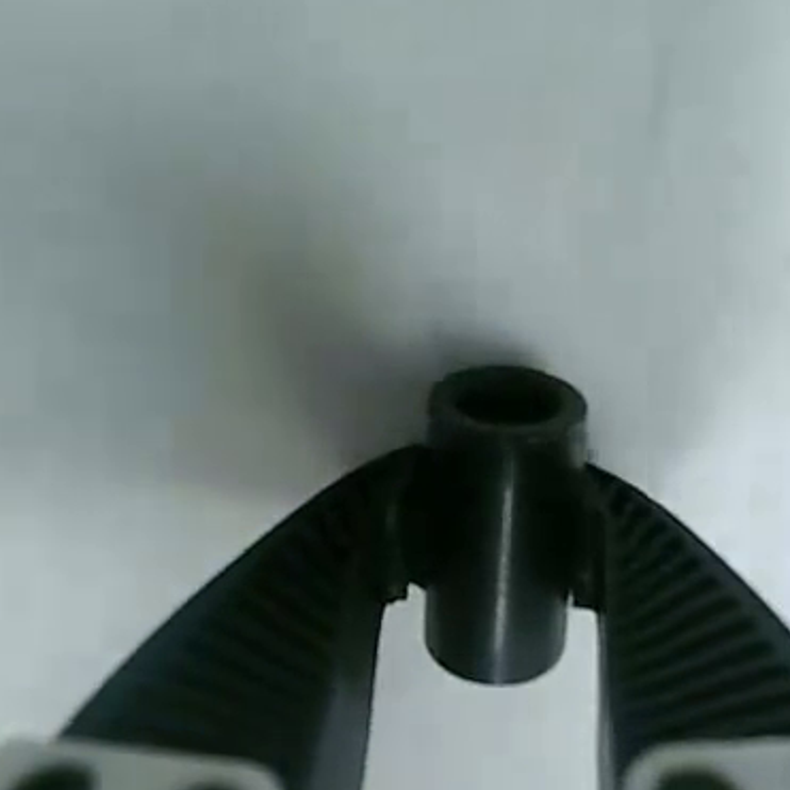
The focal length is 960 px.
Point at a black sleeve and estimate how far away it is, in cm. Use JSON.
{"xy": [505, 478], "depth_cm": 12.2}
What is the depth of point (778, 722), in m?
0.087
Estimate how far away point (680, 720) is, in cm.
8.7
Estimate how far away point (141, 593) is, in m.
0.161
